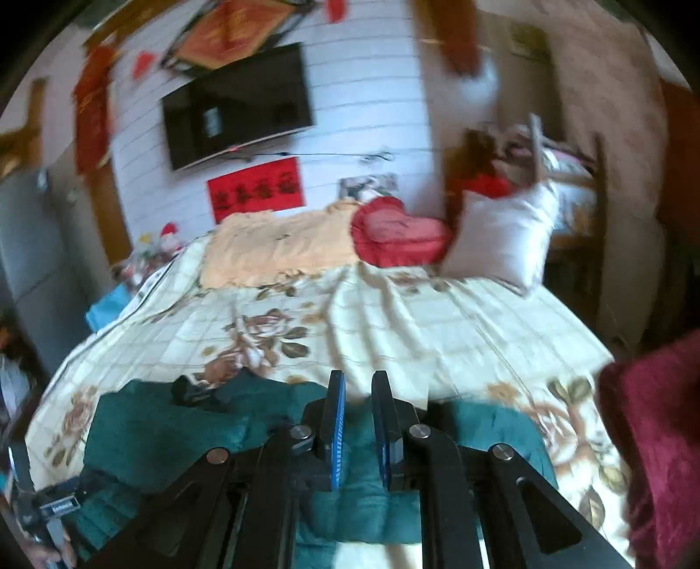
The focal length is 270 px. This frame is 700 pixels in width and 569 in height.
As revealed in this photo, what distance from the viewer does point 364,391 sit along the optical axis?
38.1 centimetres

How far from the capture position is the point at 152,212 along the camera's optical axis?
112.7 cm

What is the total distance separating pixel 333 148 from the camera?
1.027 metres

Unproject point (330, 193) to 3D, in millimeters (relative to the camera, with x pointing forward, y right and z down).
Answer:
(1143, -100, -531)

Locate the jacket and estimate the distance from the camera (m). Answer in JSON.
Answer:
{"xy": [175, 425], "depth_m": 0.292}

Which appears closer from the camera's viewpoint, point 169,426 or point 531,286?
point 169,426

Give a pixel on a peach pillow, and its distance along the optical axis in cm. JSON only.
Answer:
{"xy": [271, 250], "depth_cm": 96.9}

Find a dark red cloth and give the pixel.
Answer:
(656,438)

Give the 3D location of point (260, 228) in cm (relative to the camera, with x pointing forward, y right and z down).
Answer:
(104.6, -38.4, -34.3)

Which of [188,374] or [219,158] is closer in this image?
[188,374]

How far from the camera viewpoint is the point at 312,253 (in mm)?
942

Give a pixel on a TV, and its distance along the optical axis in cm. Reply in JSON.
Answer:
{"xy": [236, 105], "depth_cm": 80.3}

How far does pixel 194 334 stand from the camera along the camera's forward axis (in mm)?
605

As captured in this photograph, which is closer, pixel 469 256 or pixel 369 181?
pixel 469 256

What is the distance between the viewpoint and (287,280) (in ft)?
3.082

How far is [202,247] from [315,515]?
1160mm

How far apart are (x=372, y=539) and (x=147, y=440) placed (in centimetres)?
32.3

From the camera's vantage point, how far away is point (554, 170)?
60.5 cm

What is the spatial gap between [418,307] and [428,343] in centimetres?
12.5

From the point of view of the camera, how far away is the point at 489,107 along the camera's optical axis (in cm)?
87.3

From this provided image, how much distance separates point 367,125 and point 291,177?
416 millimetres
